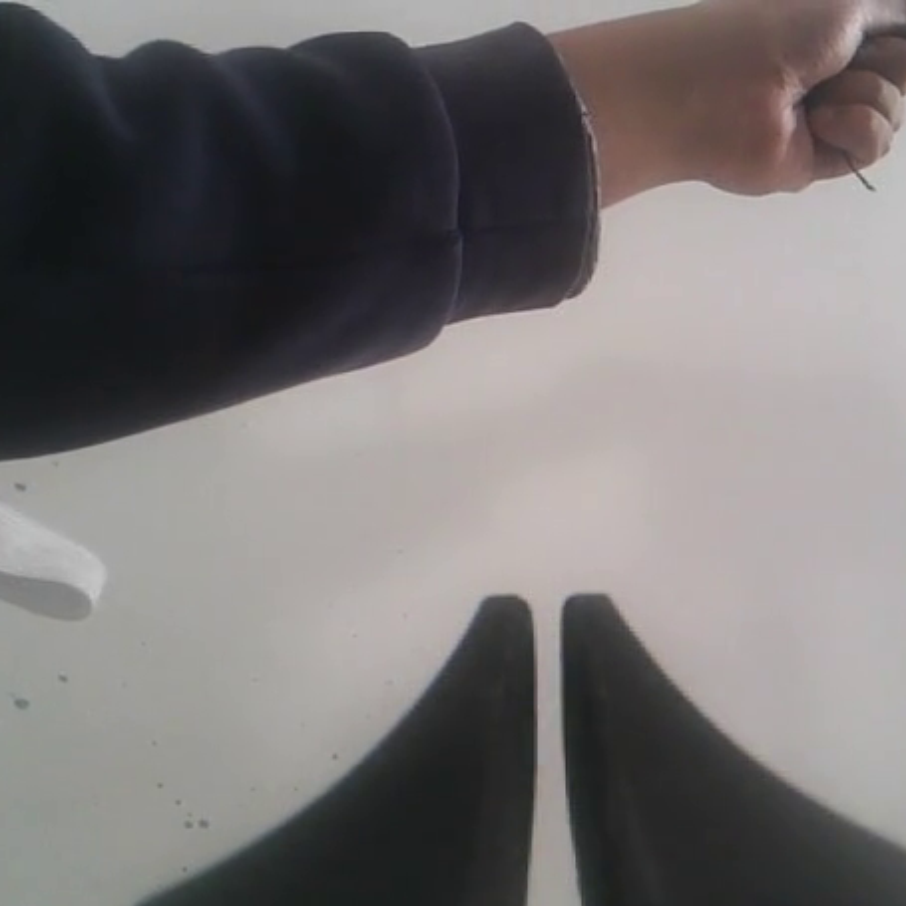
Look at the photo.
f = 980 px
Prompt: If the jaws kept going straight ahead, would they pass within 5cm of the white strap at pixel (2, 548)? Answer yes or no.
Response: no

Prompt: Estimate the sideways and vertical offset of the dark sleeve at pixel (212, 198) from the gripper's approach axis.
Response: left by 64mm, then up by 48mm

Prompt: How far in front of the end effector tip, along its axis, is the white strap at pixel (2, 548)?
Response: 33mm

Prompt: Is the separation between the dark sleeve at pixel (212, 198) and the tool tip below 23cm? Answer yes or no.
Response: yes

